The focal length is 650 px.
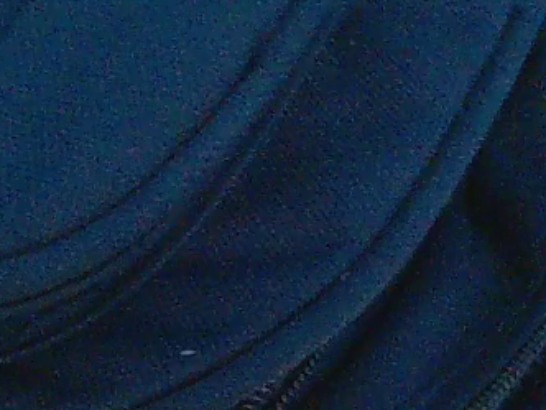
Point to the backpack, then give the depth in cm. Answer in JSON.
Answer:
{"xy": [183, 121], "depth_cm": 7.8}

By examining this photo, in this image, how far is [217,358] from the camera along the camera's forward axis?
8.1cm

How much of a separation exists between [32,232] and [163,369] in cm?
2.4

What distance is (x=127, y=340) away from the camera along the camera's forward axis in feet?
0.26

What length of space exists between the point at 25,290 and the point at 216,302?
0.081 ft

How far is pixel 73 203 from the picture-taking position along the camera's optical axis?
0.07m

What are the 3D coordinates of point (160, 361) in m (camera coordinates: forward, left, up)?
(0.080, 0.014, -0.020)

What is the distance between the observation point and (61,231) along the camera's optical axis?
0.07 m

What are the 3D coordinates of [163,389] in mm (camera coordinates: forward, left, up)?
(79, 14, -23)

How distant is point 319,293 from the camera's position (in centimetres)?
8.6

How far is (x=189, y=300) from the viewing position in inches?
3.26

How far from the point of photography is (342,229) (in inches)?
3.48

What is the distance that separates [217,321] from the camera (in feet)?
0.27
